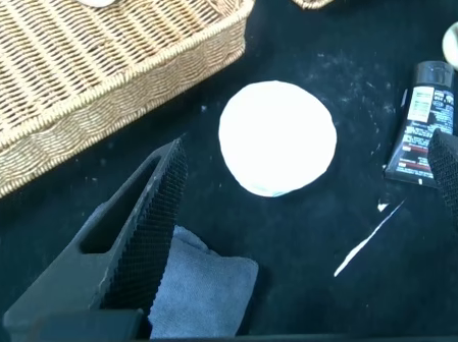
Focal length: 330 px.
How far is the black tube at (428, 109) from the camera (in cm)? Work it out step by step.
Actual span ≈ 12.7 cm
Edges: (411, 181), (440, 62)
Apparent span = sqrt((440 - 411)^2 + (181 - 62)^2) = 122 px
Depth = focal length * actual span / apparent span = 330 * 12.7 / 122 = 34.4 cm
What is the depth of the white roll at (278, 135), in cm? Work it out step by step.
Actual span ≈ 10.4 cm
Edges: (222, 154), (330, 118)
Apparent span = sqrt((330 - 222)^2 + (154 - 118)^2) = 114 px
Depth = focal length * actual span / apparent span = 330 * 10.4 / 114 = 30.1 cm
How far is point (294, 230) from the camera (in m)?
0.300
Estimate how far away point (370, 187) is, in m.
0.329
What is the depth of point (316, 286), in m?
0.287
